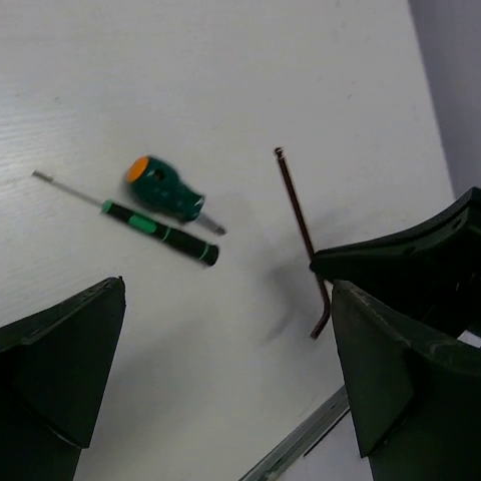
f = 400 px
- For the next grasp on the thin green-handled screwdriver at (188, 245), shift left or shift right? Reply in plain English.
- Relative to the gripper, the thin green-handled screwdriver at (188, 245) is on the left.
- How far ahead, along the approach direction, is the thin green-handled screwdriver at (188, 245) from the gripper fingers? Reply in plain English.
- The remaining forward travel before the fingers are even with the thin green-handled screwdriver at (188, 245) is 11.5cm.
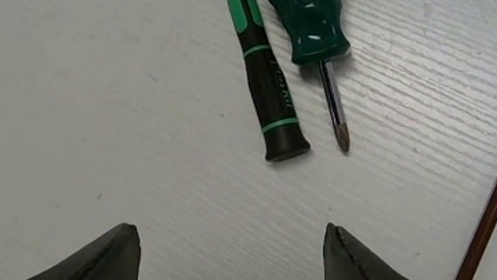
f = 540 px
- For the next grasp on the thin green-and-black screwdriver at (275, 109), shift left or shift right? Reply in plain English.
- Relative to the gripper, the thin green-and-black screwdriver at (275, 109) is on the right.
- How far ahead, along the approach direction, is the thin green-and-black screwdriver at (275, 109) from the gripper fingers? Reply in plain English.
- The remaining forward travel before the fingers are even with the thin green-and-black screwdriver at (275, 109) is 8.5cm.
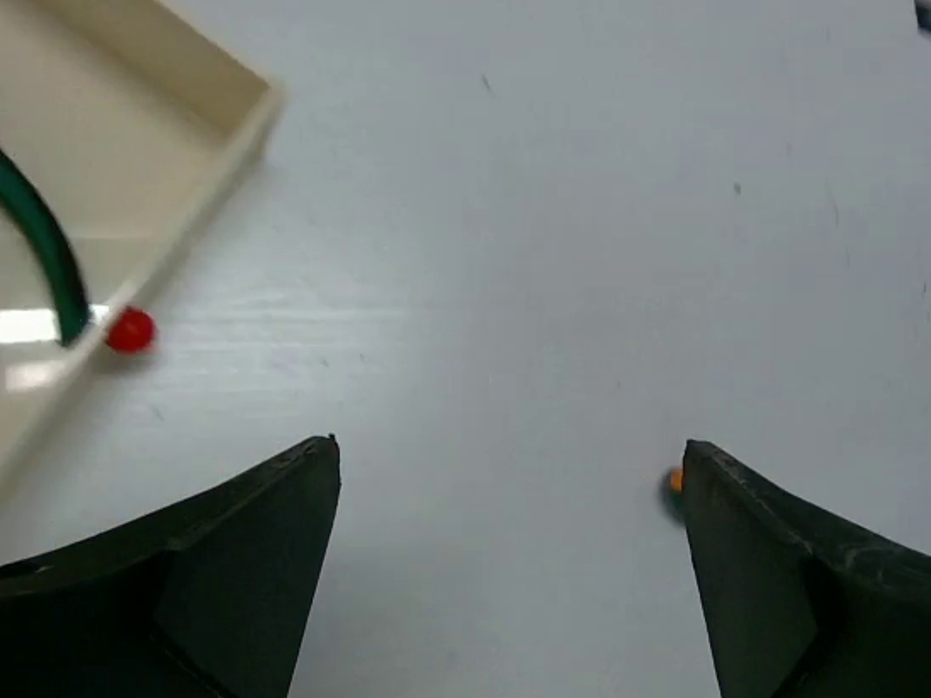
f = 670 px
- For the next grasp on the small red knob, shift left or shift right? Reply in plain English.
- Relative to the gripper, the small red knob is on the left.
- How far ahead, along the approach direction, is the small red knob from the gripper fingers? Reply in plain English.
- The remaining forward travel before the fingers are even with the small red knob is 9.7cm.
